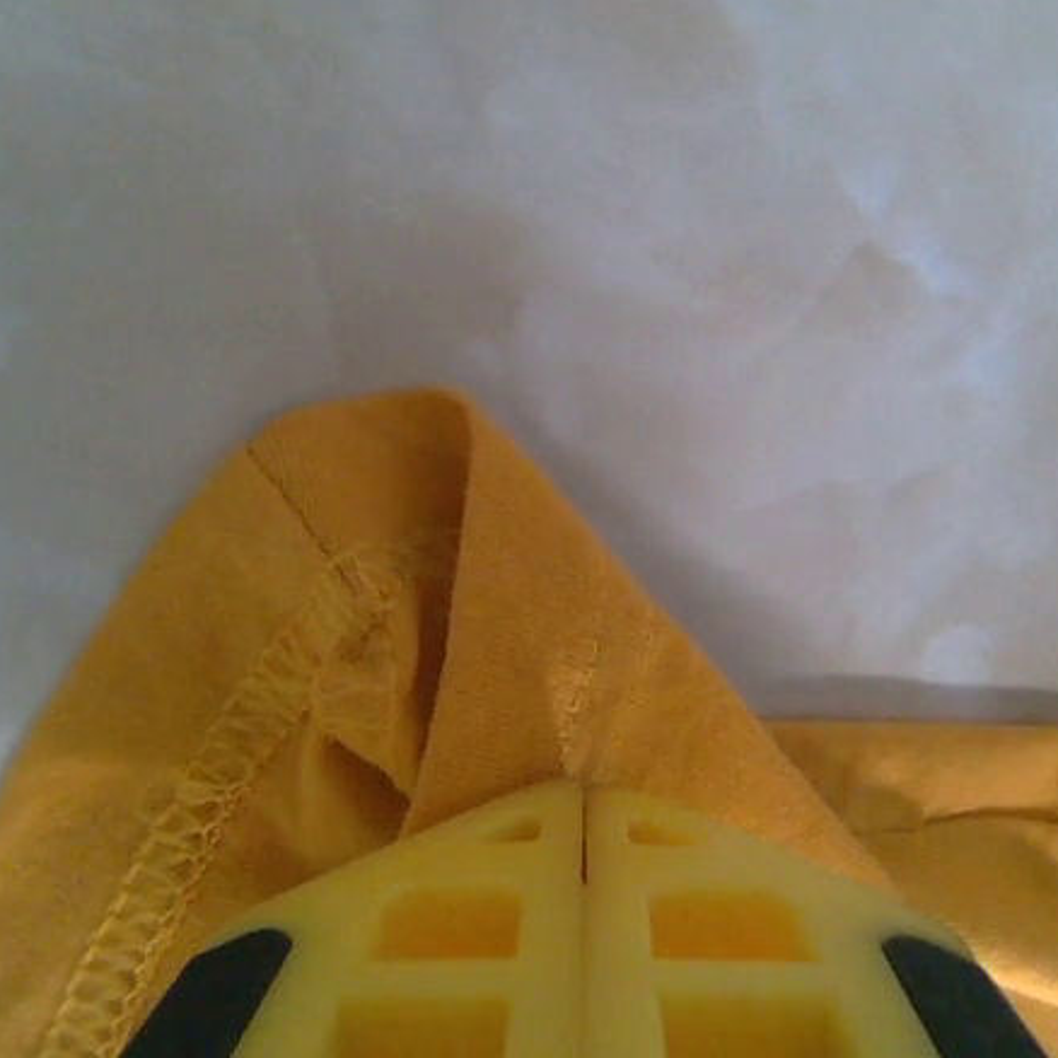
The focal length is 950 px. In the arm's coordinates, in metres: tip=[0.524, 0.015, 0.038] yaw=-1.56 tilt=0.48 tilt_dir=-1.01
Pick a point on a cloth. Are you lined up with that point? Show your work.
Cloth: pixel (380, 634)
Going straight down, the gripper lands at: (520, 754)
Error right in the picture ≈ -0.018 m
Error up in the picture ≈ 0.021 m
Picture right, in the arm's axes = (cos(yaw), sin(yaw)) = (cos(-1.56), sin(-1.56)) = (0.011, -1.000)
Picture up, in the arm's axes = (-sin(yaw), cos(yaw)) = (1.000, 0.011)
Move = error right * picture right + error up * picture up = -0.018 * (0.011, -1.000) + 0.021 * (1.000, 0.011) = (0.021, 0.018) m
Goal = tip + move = (0.524, 0.015) + (0.021, 0.018) = (0.545, 0.033) m
Distance to move = sqrt(0.021^2 + 0.018^2) = 0.028 m
Lined up (within 0.02 m)? 0.028 >= 0.02, so no
